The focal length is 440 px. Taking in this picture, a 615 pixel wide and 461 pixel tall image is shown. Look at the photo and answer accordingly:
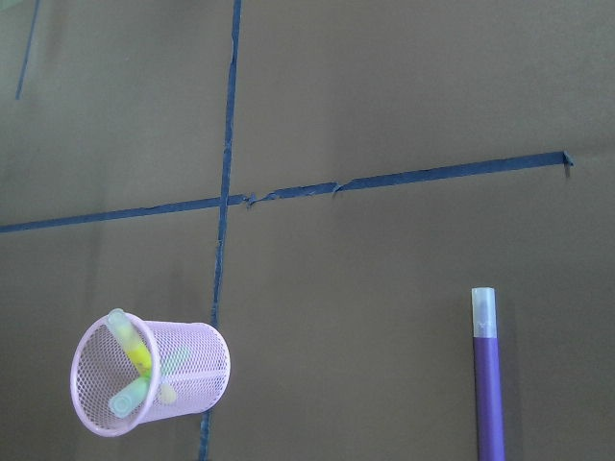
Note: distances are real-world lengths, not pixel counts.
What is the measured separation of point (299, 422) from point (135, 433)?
0.18 m

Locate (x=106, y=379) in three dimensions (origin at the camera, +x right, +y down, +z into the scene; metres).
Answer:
(-0.169, 0.126, 0.371)

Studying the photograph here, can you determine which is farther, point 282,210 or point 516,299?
point 282,210

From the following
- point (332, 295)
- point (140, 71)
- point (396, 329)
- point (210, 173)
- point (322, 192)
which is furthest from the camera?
point (140, 71)

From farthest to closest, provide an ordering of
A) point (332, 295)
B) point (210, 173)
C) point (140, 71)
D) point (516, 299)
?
point (140, 71)
point (210, 173)
point (332, 295)
point (516, 299)

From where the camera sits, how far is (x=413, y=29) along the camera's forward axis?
406 millimetres

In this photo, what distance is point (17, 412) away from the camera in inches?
20.21

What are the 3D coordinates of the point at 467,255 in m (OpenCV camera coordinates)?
(0.122, 0.021, 0.340)

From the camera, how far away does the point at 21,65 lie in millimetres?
691

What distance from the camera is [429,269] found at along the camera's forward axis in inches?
13.80

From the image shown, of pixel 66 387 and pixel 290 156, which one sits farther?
pixel 66 387

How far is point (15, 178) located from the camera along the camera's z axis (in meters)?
0.63

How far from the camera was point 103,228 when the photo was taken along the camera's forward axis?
20.59 inches

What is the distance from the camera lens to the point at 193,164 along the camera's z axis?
1.590 ft

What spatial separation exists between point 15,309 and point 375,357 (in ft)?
1.54

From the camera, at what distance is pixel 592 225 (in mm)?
309

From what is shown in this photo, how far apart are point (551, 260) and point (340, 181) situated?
180mm

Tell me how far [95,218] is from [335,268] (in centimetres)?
32.0

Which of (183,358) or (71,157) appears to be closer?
(183,358)

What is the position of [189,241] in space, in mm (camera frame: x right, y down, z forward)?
(-123, 13, 461)

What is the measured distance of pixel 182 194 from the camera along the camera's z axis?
1.580 ft

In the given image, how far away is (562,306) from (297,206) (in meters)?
0.23

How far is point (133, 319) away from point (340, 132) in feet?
0.79
